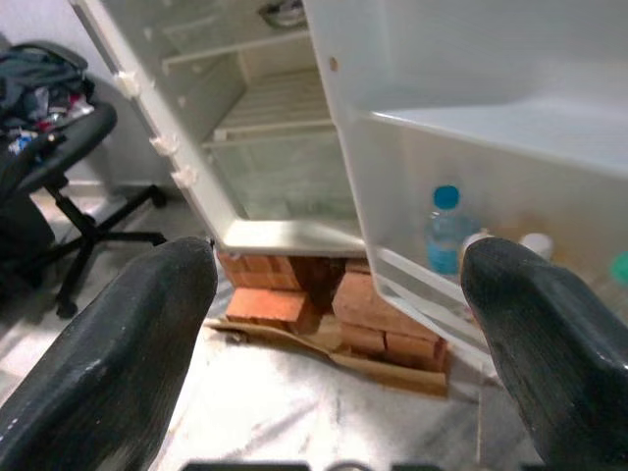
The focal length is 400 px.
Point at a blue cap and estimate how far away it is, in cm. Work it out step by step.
Location: (445, 195)
Edge pixels: (433, 197), (458, 197)
Span in the image = 458 - 433 = 25 px
Actual span ≈ 3.3 cm
Distance from the camera = focal length × actual span / span in the image = 400 × 3.3 / 25 = 52.8 cm
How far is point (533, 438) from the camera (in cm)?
7.3
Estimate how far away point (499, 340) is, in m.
0.08
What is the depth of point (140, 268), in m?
0.07
